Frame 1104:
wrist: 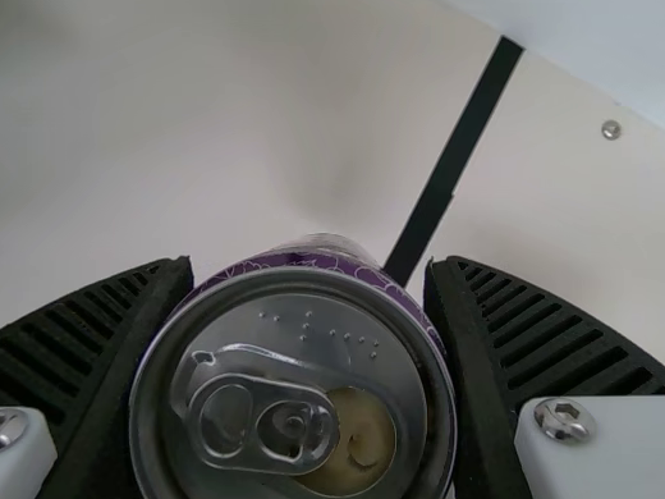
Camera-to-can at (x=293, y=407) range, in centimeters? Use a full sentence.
Seen from the camera, the can at (x=293, y=407) lies at a depth of 8.2 cm.
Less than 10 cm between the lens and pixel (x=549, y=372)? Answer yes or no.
Yes.
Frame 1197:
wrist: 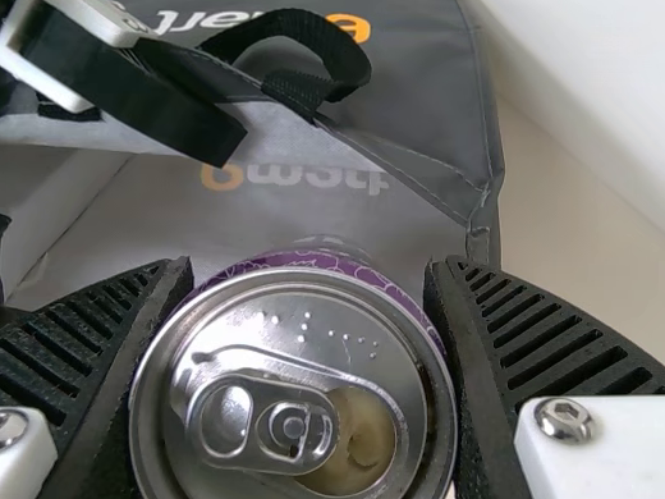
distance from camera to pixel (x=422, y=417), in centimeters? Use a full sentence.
The photo places pixel (x=422, y=417) at a depth of 8.4 cm.
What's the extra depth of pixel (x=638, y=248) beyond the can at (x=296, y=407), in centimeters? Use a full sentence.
Subtracting the depth of the can at (x=296, y=407) from that of pixel (x=638, y=248) gives 35.2 cm.
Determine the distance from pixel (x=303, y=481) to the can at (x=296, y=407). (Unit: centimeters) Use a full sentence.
The vector from pixel (x=303, y=481) to the can at (x=296, y=407) has a length of 1.4 cm.
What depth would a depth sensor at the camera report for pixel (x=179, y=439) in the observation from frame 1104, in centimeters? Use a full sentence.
The estimated depth of pixel (x=179, y=439) in the observation from frame 1104 from the camera is 8.6 cm.
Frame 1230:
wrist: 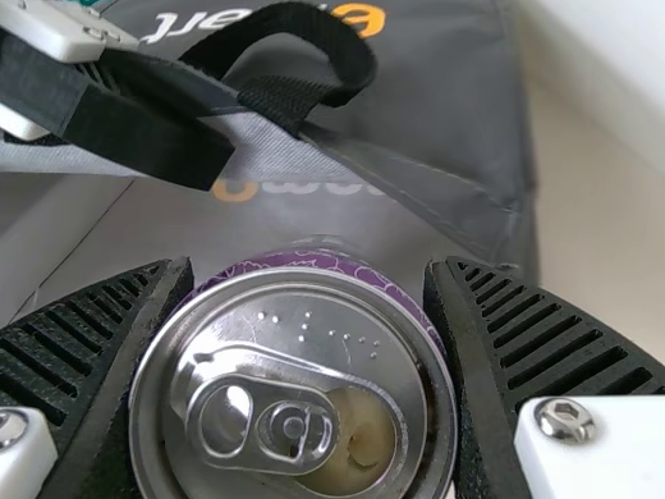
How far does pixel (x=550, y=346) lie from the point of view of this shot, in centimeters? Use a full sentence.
Pixel (x=550, y=346) is at a depth of 8.2 cm.
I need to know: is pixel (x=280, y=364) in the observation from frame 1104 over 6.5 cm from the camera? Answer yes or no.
Yes.
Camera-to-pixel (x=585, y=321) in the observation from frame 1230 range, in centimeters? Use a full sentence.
The estimated depth of pixel (x=585, y=321) in the observation from frame 1230 from the camera is 8.6 cm.
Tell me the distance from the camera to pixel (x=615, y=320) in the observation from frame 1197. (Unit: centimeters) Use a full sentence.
The camera is separated from pixel (x=615, y=320) in the observation from frame 1197 by 40.7 cm.
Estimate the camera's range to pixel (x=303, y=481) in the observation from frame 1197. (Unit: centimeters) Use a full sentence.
The range from the camera to pixel (x=303, y=481) in the observation from frame 1197 is 8.4 cm.
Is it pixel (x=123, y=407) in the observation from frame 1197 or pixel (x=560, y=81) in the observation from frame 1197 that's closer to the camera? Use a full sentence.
Of pixel (x=560, y=81) in the observation from frame 1197 and pixel (x=123, y=407) in the observation from frame 1197, the one nearer the lens is pixel (x=123, y=407) in the observation from frame 1197.
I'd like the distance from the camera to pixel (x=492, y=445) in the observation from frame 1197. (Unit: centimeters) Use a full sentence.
As far as I can tell, pixel (x=492, y=445) in the observation from frame 1197 is 6.6 cm from the camera.
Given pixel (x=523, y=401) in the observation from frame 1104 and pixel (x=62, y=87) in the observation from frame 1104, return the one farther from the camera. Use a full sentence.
Of pixel (x=523, y=401) in the observation from frame 1104 and pixel (x=62, y=87) in the observation from frame 1104, the one with the larger depth is pixel (x=62, y=87) in the observation from frame 1104.
